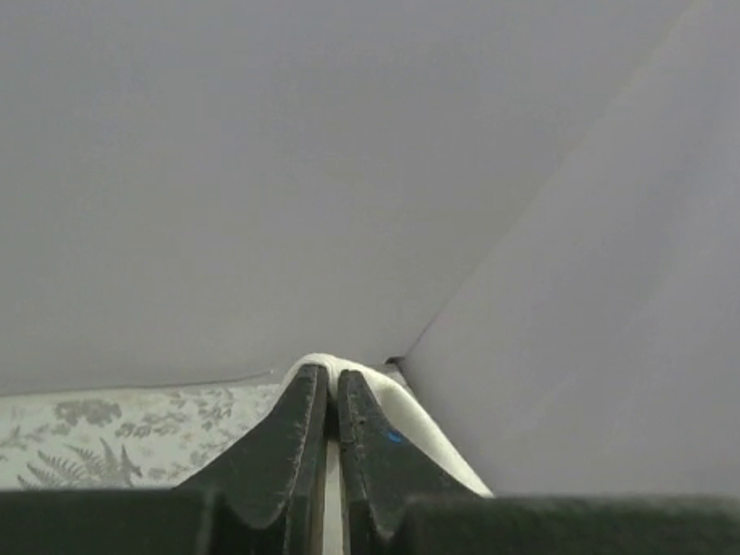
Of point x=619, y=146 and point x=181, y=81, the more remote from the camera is point x=619, y=146.
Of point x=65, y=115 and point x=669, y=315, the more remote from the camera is point x=669, y=315.
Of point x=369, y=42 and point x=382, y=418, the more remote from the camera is point x=369, y=42.
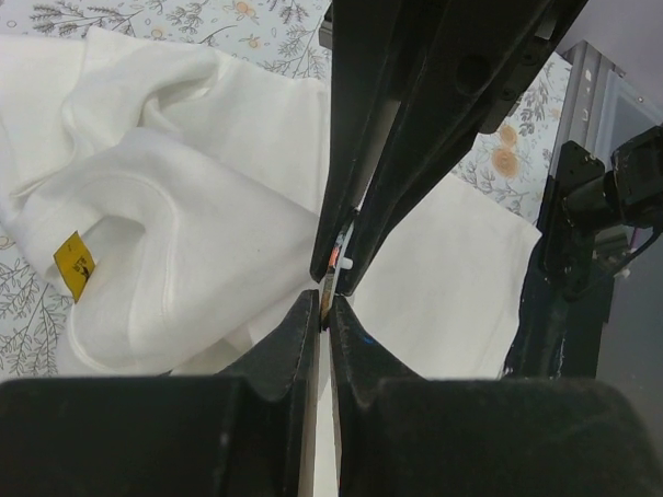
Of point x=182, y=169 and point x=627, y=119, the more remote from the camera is point x=627, y=119.
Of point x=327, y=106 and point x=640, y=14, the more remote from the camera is point x=640, y=14.
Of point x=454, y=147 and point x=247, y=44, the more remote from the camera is point x=247, y=44.
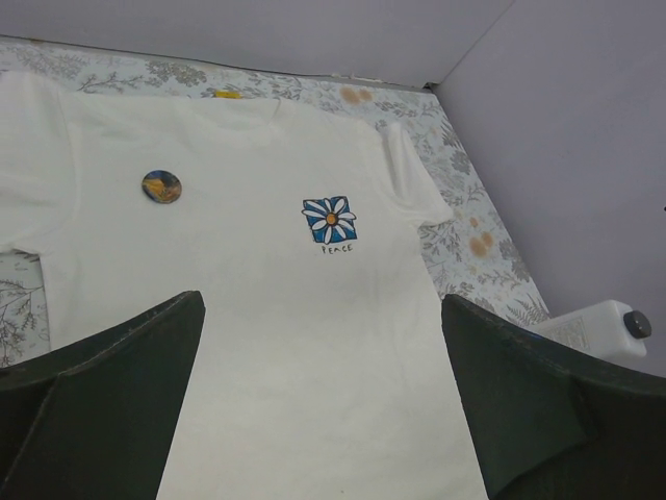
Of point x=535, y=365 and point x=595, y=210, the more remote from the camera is point x=595, y=210.
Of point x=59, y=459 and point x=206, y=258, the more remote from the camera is point x=206, y=258.
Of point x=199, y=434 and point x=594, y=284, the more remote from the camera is point x=594, y=284.
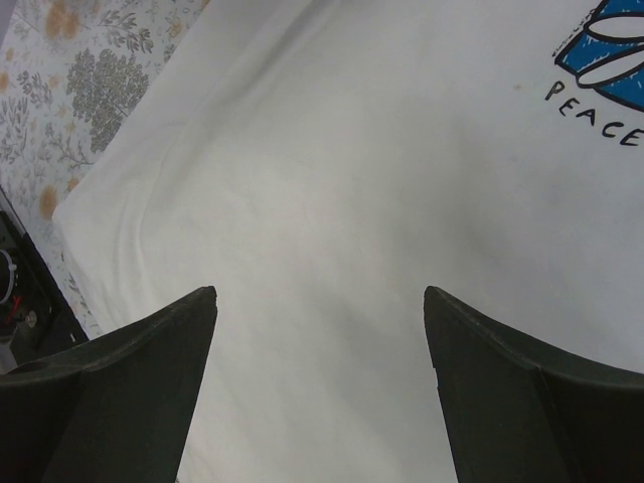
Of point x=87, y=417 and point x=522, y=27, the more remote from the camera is point x=522, y=27.
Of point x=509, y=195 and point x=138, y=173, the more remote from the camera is point x=138, y=173.
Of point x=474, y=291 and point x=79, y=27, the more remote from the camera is point x=79, y=27.
